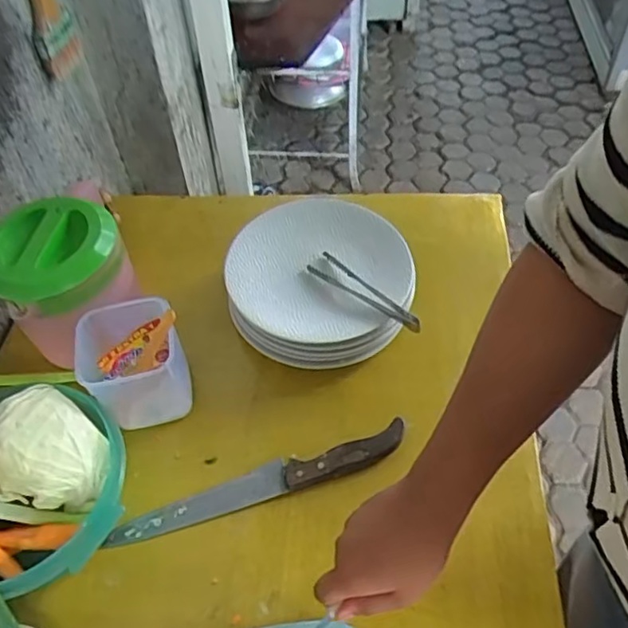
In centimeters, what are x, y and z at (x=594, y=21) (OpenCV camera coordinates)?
(109.6, -114.5, 239.2)

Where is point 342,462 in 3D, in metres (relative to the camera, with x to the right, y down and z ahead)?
(0.027, 0.142, 0.582)

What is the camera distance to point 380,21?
2.421 meters

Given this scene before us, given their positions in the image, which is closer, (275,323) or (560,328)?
(560,328)

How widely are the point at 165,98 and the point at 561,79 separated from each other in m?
1.858

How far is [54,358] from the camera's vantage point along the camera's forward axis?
67.7 cm

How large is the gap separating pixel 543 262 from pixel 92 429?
40.5cm

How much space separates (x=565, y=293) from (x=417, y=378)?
0.246 meters

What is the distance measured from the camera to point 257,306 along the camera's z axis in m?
0.638

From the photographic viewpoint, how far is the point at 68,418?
543 millimetres

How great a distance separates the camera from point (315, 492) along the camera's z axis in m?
0.571

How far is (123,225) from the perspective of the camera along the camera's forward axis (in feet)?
2.546

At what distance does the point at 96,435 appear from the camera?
1.796 ft

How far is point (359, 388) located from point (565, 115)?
1.930m

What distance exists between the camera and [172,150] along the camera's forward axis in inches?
43.59

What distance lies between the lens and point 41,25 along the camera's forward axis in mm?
783

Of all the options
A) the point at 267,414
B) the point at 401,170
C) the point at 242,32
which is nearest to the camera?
the point at 267,414

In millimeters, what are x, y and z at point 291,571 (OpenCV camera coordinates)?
(-20, 224, 534)

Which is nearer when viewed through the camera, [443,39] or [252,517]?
[252,517]

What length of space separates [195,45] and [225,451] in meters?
0.810

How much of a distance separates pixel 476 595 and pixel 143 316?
1.317 ft

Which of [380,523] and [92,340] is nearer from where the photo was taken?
[380,523]

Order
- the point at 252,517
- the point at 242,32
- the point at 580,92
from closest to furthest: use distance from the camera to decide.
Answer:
the point at 252,517 < the point at 242,32 < the point at 580,92
